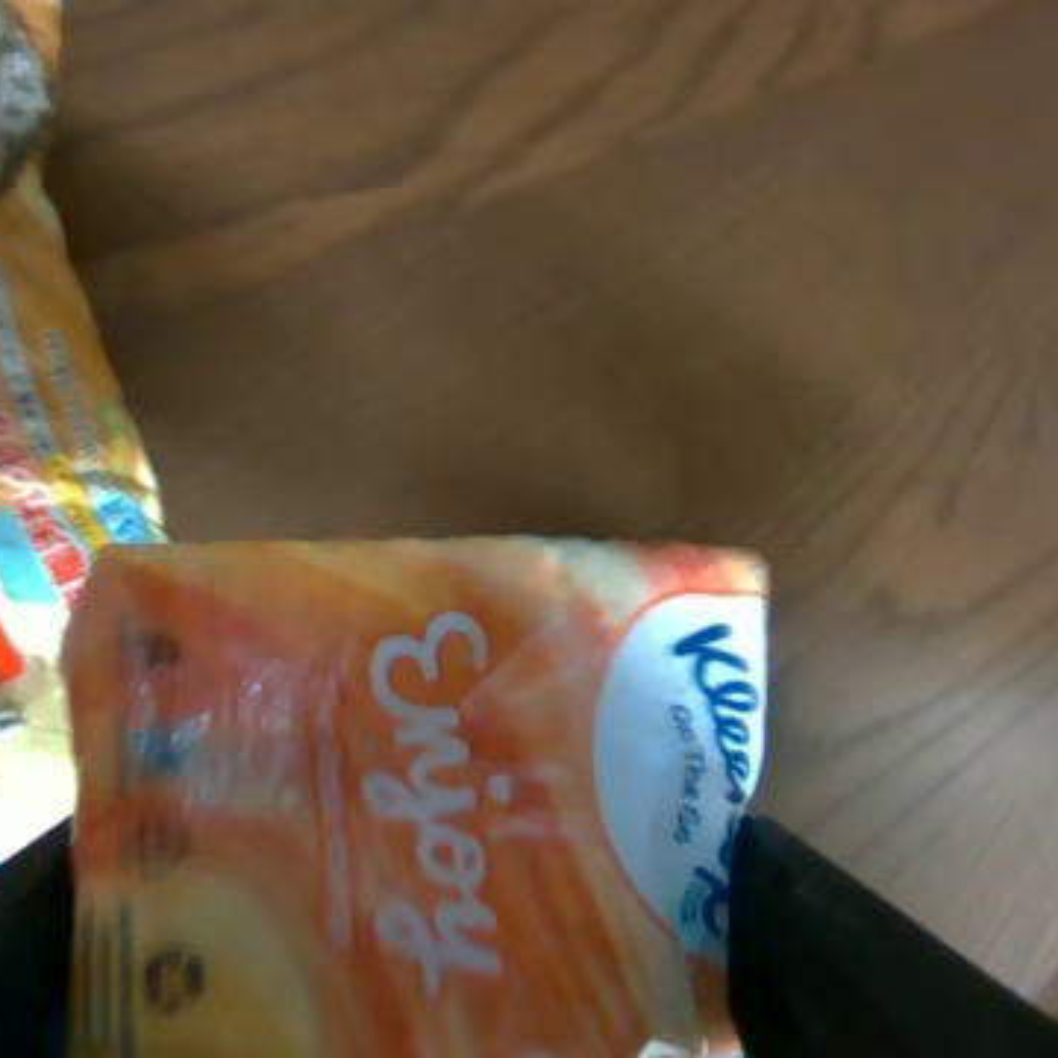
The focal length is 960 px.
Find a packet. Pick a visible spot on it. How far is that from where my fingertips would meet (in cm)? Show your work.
Where the fingertips would meet: pixel (399, 868), depth ≈ 9.5 cm
Packet: pixel (418, 736), depth ≈ 8.3 cm
Forward = object depth − fingertip depth = 8.3 − 9.5 = -1.2 cm
Right of the fingertips ≈ 0.2 cm
Down from the fingertips ≈ -1.6 cm
Distance = √(forward² + right² + down²) = √((-1.2)² + 0.2² + (-1.6)²) = 2.0 cm
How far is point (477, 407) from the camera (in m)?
0.274
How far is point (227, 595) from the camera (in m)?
0.085
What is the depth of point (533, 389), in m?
0.283
